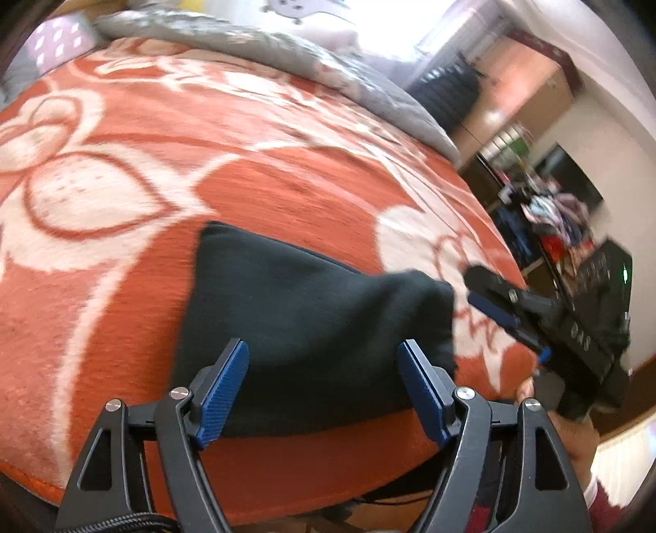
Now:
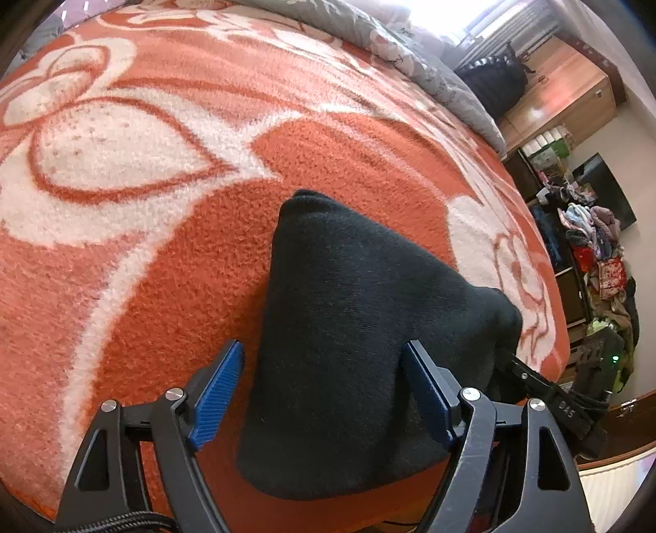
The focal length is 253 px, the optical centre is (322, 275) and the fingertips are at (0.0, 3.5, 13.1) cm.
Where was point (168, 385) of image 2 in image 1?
[133, 362]
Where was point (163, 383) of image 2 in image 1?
[131, 364]
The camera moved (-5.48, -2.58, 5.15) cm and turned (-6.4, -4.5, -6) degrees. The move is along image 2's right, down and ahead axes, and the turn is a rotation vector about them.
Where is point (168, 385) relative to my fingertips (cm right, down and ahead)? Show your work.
In image 1: (133, 362)
Lens distortion: large, but it has little effect on this depth
Without the rotation = (133, 362) rotated by (6.4, 4.5, 6) degrees = (161, 310)
Parallax in y = 310 - 385 = -75 px
Pixels from centre = 310 - 275 = 35 px
Depth = (focal length · move down - pixels from centre · move ahead) / parallax = (253 · (-2.58) - 35 · 5.15) / (-75) = (-652.74 - 180.25) / (-75) = -832.99 / (-75) = 11.1 cm
Right of the camera ≈ -8.5 cm
Down from the camera ≈ 6.0 cm
From the fingertips = (right, down, depth) - fingertips = (-8.5, 6.0, 11.1) - (0.0, 3.5, 13.1) = (-8.5, 2.5, -2.0) cm
Would the fingertips close on that exact spot? no
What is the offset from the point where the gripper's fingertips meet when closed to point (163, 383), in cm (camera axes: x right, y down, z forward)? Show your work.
In image 1: (131, 364)
Lens distortion: large, but it has little effect on this depth
Without the rotation = (131, 364) rotated by (6.4, 4.5, 6) degrees = (159, 312)
Parallax in y = 312 - 383 = -71 px
Pixels from centre = 312 - 275 = 37 px
Depth = (focal length · move down - pixels from centre · move ahead) / parallax = (253 · (-2.58) - 37 · 5.15) / (-71) = (-652.74 - 190.55) / (-71) = -843.29 / (-71) = 11.9 cm
Right of the camera ≈ -9.4 cm
Down from the camera ≈ 6.4 cm
From the fingertips = (right, down, depth) - fingertips = (-9.4, 6.4, 11.9) - (0.0, 3.5, 13.1) = (-9.4, 2.9, -1.2) cm
Would the fingertips close on that exact spot? no
